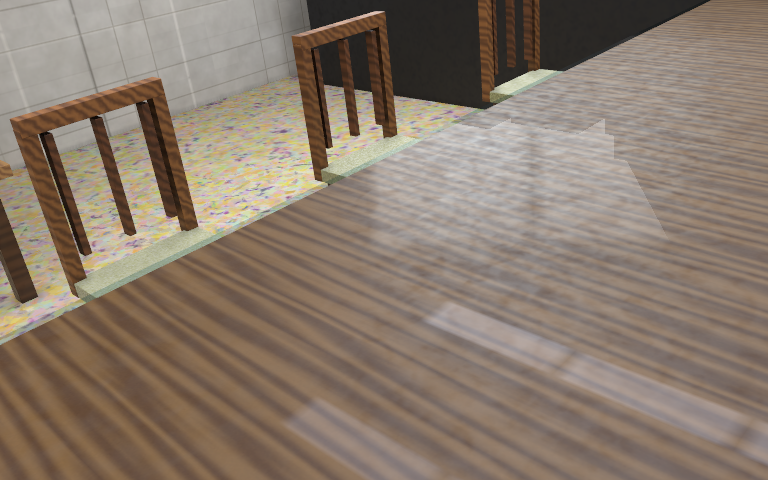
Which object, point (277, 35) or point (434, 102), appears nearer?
point (434, 102)

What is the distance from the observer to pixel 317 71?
2.610 m

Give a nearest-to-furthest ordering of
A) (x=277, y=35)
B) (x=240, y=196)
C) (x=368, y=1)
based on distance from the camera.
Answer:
1. (x=240, y=196)
2. (x=368, y=1)
3. (x=277, y=35)

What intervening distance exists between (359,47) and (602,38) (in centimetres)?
195.4

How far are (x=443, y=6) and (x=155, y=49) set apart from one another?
6.938ft

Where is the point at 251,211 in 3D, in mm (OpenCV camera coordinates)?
(-677, -146, 3642)

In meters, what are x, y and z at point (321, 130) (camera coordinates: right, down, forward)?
(-0.236, -0.413, 2.690)

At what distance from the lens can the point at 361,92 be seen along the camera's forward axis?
541.0 cm

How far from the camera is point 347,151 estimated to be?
4283 millimetres

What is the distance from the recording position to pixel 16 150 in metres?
4.633

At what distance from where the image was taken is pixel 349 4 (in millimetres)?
5176

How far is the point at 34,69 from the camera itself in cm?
459.1

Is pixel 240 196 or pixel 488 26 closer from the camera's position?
pixel 488 26

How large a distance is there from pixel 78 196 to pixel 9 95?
1.004 metres

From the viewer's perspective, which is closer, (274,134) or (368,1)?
(274,134)

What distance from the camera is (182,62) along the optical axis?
17.518ft

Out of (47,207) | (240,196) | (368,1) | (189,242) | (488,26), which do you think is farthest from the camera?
(368,1)

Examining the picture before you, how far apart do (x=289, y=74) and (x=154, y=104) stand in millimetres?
4055

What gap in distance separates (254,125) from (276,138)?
0.388 metres

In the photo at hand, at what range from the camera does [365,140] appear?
14.517ft

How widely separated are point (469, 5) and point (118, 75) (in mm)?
2479

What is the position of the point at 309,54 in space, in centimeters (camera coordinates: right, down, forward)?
(-26.7, -66.5, 255.8)

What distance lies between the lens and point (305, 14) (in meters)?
6.064
